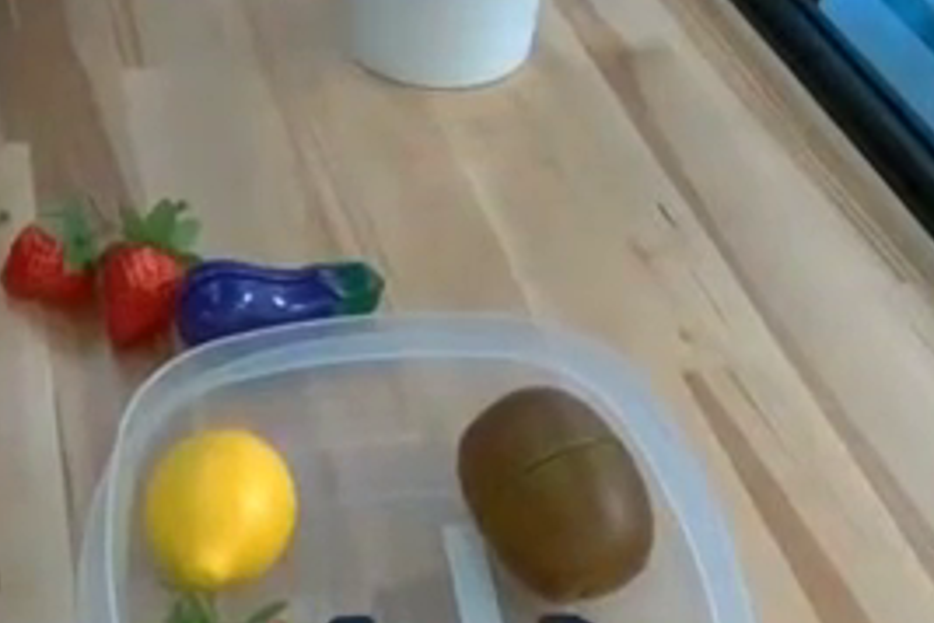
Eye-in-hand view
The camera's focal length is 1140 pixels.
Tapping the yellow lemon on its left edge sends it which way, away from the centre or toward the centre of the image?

Toward the centre.

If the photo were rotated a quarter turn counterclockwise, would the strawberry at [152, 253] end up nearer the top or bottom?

Bottom.

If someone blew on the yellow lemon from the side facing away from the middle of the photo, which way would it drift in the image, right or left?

Right.

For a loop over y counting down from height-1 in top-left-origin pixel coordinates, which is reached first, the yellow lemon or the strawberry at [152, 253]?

The yellow lemon.

